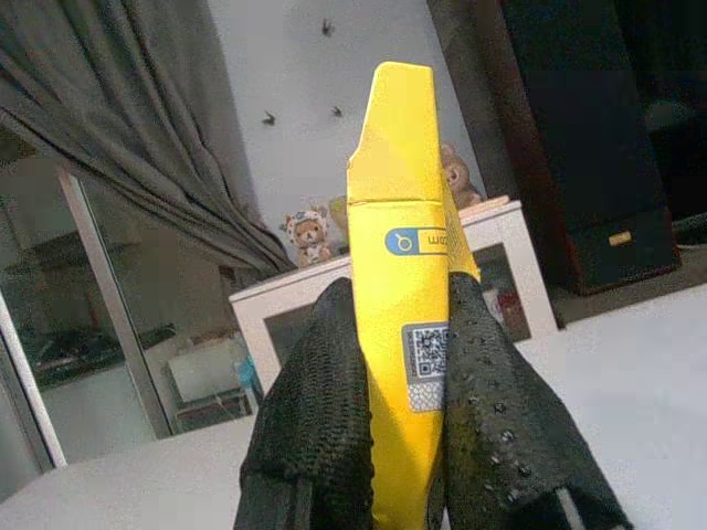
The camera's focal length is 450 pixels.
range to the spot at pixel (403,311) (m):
0.076
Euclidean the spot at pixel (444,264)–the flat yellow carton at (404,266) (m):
0.008
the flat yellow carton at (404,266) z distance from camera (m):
0.079
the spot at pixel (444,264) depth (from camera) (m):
0.081
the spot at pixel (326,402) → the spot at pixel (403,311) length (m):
0.021
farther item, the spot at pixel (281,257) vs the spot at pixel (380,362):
spot at pixel (281,257)
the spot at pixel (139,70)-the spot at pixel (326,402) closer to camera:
spot at pixel (326,402)
